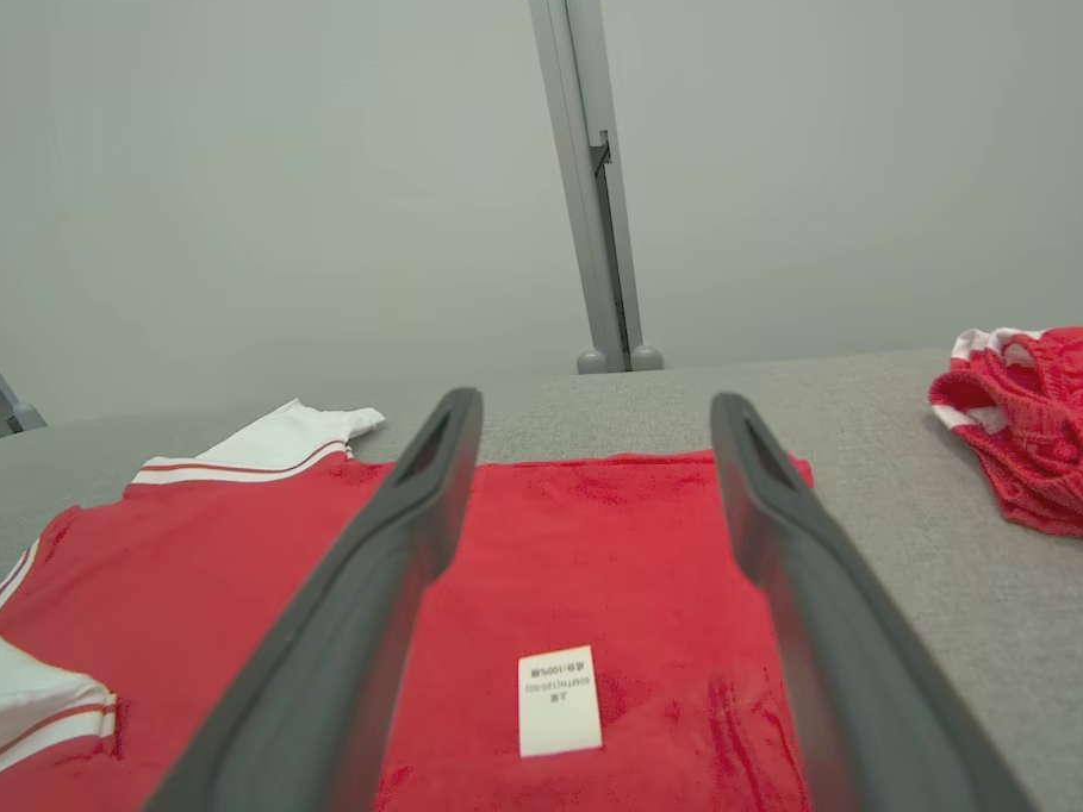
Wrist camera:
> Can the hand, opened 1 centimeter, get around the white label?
no
